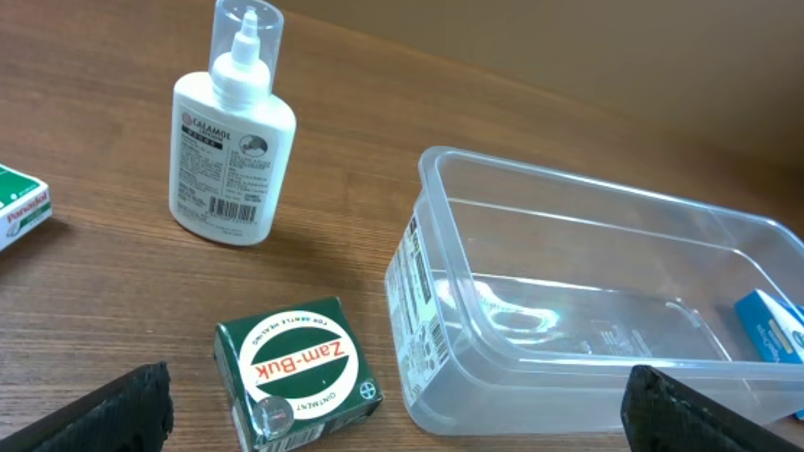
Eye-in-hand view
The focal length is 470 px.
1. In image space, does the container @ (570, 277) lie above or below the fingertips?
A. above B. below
A
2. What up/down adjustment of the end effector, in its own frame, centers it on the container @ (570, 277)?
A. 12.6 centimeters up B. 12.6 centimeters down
B
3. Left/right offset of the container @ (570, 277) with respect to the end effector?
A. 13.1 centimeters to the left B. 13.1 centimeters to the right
B
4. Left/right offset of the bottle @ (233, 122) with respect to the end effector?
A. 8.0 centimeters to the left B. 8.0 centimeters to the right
A
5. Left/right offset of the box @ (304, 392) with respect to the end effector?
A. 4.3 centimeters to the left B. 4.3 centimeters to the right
A
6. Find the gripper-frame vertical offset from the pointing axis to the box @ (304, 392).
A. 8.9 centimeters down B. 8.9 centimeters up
A
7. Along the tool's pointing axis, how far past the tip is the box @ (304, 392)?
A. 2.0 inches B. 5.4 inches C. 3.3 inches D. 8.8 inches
C
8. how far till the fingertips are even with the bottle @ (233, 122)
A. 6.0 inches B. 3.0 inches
A
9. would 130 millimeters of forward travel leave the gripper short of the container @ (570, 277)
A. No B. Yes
B
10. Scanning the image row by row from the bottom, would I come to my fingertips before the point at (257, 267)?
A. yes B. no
A
